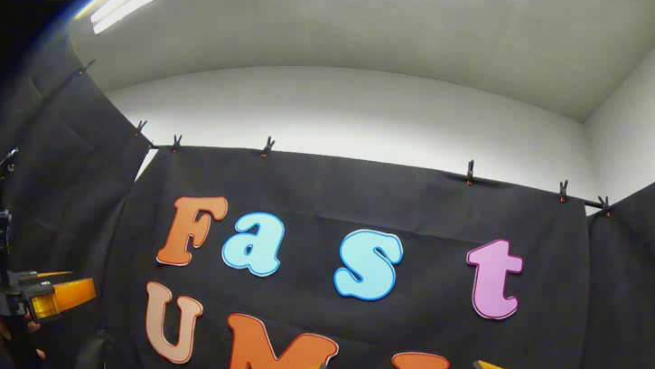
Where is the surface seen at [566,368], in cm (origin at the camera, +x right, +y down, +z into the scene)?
(61.6, 51.0, 43.9)

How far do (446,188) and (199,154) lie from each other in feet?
3.370

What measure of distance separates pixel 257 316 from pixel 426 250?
0.504 m

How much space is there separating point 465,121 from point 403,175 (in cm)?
144.9

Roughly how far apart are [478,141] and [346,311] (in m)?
1.727

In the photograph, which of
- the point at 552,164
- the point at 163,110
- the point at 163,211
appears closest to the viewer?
the point at 163,211

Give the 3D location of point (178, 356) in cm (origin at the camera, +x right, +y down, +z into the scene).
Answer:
(-52.7, 56.0, 71.9)

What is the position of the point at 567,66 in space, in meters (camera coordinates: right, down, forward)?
(1.571, -1.148, 1.487)

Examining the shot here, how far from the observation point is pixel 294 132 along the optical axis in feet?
7.368

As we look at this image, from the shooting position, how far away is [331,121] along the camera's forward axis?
2246 mm

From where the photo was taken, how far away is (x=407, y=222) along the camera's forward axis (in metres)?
0.773

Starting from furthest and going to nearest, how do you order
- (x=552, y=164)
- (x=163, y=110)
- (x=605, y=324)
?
(x=163, y=110) > (x=552, y=164) > (x=605, y=324)

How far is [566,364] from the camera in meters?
0.444

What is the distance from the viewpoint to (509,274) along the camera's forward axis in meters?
0.615

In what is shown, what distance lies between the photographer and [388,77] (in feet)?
7.972

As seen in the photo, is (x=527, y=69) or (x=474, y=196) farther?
(x=527, y=69)

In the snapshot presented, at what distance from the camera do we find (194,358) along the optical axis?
0.715 meters

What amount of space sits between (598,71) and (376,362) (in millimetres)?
2434

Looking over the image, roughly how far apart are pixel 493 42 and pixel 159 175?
2.208 meters

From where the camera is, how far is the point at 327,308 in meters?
0.685

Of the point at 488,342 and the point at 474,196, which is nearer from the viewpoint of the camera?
the point at 488,342

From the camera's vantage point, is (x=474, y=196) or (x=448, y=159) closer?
(x=474, y=196)

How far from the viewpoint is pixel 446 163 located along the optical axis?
184.5cm
